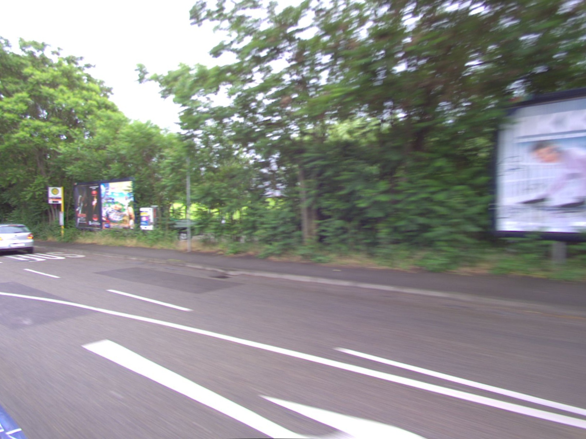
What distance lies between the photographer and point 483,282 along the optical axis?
7523mm

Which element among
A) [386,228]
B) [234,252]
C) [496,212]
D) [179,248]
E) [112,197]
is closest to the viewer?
[496,212]

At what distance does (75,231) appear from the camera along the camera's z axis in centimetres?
2249

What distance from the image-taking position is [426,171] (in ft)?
29.3

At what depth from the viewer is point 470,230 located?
791cm

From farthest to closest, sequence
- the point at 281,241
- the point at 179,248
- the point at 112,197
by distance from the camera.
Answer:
the point at 112,197, the point at 179,248, the point at 281,241

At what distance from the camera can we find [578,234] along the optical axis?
7.27 meters

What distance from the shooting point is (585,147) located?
7.17 m

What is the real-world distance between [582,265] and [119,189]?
61.2ft

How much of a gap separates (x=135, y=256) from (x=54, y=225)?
41.0ft

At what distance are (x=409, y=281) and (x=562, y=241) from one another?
294 cm

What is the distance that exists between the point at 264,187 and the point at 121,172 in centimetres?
853

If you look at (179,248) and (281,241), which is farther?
(179,248)

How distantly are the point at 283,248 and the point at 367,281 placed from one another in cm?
335

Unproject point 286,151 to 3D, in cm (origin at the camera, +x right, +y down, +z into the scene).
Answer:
(-21, -212, 1168)

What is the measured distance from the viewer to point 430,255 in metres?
8.75

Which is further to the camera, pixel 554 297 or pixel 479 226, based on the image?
pixel 479 226

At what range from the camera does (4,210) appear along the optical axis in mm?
31010

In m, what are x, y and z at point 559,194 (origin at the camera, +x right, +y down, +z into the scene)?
(5.19, -0.48, 7.44)

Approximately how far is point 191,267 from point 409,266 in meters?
6.44

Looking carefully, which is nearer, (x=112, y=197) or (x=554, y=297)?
(x=554, y=297)

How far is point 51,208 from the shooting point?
23.6m

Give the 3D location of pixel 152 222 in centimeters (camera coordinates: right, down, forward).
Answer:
(-661, 13, 1682)
